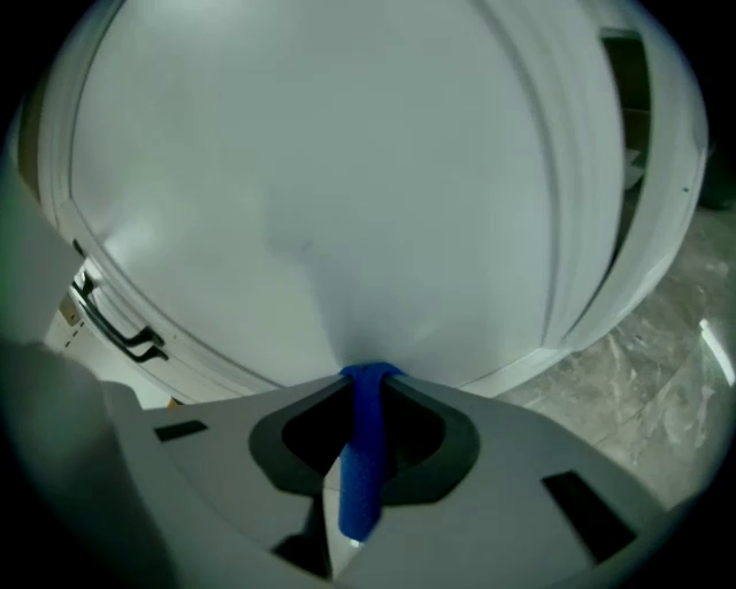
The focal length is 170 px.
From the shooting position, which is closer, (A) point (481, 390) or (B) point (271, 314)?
(B) point (271, 314)

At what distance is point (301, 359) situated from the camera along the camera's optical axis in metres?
0.105

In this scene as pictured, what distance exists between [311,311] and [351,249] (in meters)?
0.036

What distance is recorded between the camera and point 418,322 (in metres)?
0.084

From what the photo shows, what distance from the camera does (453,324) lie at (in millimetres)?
86

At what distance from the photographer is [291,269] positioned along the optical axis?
6.5 centimetres

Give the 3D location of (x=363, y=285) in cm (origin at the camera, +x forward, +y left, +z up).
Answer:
(7.1, 0.2, 0.3)

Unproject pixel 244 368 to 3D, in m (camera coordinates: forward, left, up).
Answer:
(0.115, 0.100, -0.062)

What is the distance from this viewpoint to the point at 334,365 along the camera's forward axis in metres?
0.108

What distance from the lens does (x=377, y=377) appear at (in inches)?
4.07

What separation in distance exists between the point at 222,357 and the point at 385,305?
13.4 cm

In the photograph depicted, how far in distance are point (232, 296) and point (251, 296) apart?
11 mm

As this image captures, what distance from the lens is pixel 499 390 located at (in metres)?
0.141

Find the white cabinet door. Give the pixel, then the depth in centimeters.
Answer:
(345, 207), 5.4 centimeters

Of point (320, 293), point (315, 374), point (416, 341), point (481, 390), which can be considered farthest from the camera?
point (481, 390)

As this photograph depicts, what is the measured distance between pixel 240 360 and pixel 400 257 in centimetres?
13.4

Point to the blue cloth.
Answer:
(361, 461)

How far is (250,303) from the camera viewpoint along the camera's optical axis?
7.4 cm
